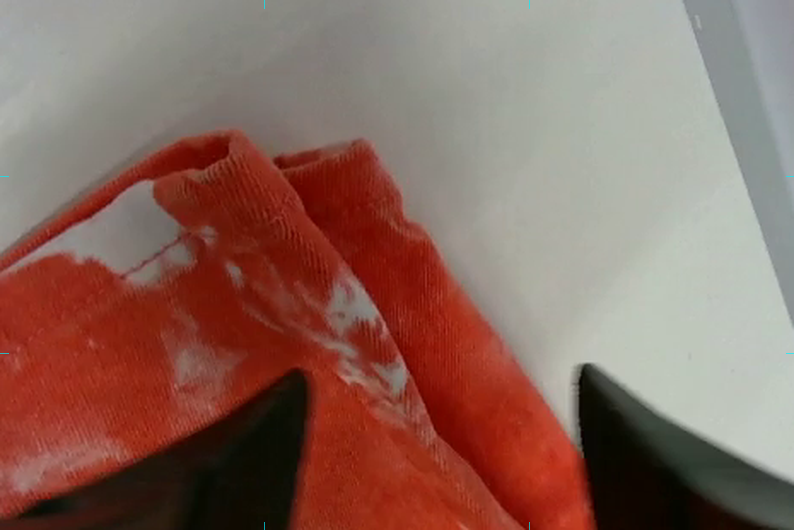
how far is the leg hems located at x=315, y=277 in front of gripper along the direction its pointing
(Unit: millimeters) 13 mm.
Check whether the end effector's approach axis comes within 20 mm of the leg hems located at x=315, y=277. No.
